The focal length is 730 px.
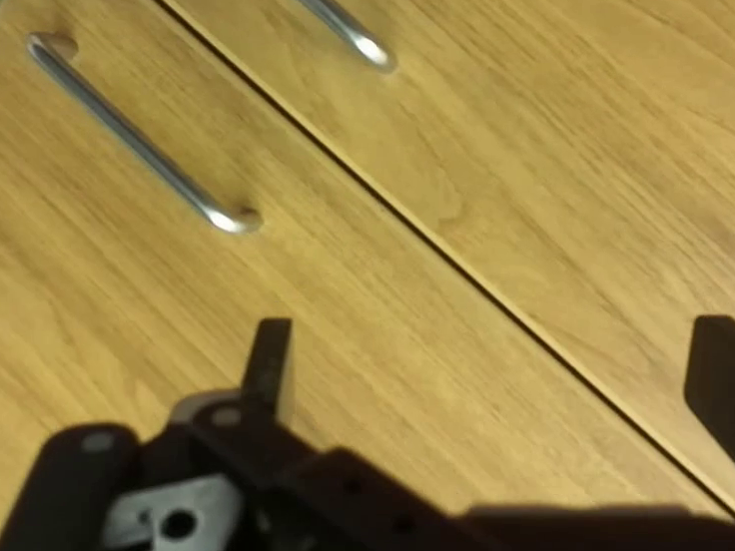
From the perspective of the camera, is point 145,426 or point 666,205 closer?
point 666,205

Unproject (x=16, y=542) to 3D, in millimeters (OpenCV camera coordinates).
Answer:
(-42, 32, 89)

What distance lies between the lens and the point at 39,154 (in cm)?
29.8

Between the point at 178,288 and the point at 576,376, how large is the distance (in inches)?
6.23

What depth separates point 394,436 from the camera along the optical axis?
287 millimetres

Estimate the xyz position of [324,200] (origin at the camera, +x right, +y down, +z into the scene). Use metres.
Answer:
(-0.017, -0.029, 0.280)

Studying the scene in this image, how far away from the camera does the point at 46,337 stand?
1.012ft

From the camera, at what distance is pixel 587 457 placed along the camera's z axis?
0.905 feet

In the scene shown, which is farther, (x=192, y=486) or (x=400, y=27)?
(x=400, y=27)

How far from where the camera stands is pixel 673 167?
0.26m

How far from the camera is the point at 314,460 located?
0.10 m

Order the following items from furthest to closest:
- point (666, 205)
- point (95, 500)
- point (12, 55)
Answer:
1. point (12, 55)
2. point (666, 205)
3. point (95, 500)

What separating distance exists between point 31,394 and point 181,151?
0.413 feet

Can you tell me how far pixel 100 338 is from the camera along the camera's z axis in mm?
304

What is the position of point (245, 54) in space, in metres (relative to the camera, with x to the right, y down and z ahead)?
(-0.047, -0.086, 0.278)

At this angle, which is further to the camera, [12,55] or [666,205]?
[12,55]

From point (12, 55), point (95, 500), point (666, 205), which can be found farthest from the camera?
point (12, 55)

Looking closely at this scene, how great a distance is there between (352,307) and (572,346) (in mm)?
83

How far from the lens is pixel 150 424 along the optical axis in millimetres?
304

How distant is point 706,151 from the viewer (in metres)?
0.26

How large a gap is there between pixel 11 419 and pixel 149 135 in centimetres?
14.0

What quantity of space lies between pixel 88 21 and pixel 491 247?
0.600 ft

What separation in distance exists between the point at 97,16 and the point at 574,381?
0.765 ft
